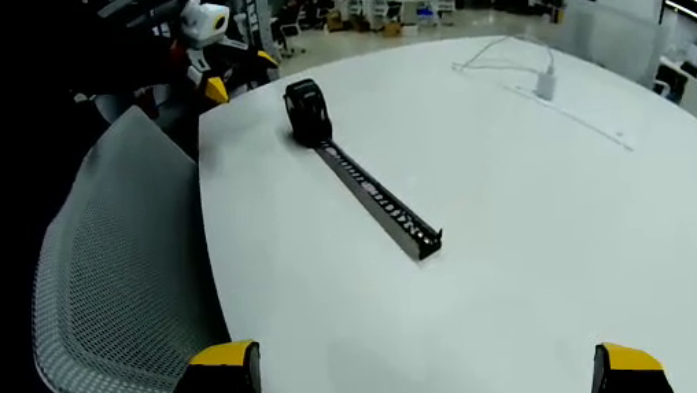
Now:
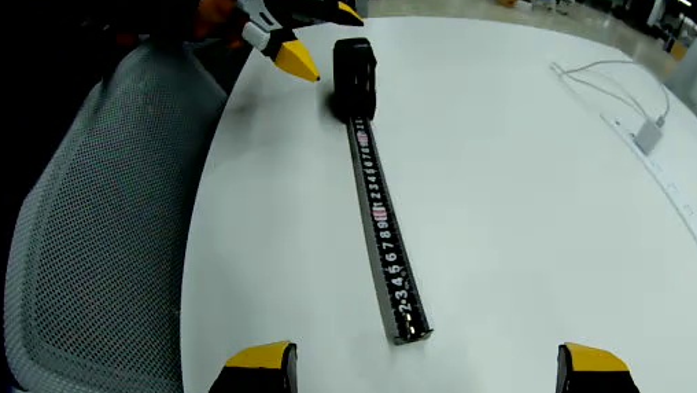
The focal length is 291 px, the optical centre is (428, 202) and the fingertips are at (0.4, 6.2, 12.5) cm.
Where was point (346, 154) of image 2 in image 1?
[323, 166]
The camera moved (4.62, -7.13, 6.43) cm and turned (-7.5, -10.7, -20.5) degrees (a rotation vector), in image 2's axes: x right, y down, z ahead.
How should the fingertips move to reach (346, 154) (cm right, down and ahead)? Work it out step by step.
Same point in image 1: (323, 166)
Lens distortion: small
With the camera's turn undone = (323, 166) rotated by (7.5, 10.7, 20.5) degrees = (403, 105)
Parallax in x = 403 - 346 = 57 px
Pixels from centre = 403 - 428 = -25 px
Depth = (focal length · move right - pixels from centre · move ahead) / parallax = (291 · 4.62 - (-25) · 6.43) / 57 = (1344.42 - (-160.75)) / 57 = 1505.17 / 57 = 26.4 cm
Right of the camera ≈ -7.7 cm
Down from the camera ≈ -4.5 cm
Offset = (right, down, depth) - fingertips = (-7.7, -4.5, 26.4) - (0.4, 6.2, 12.5) = (-8.1, -10.7, 13.9) cm
Would closing now pinch that exact spot? no
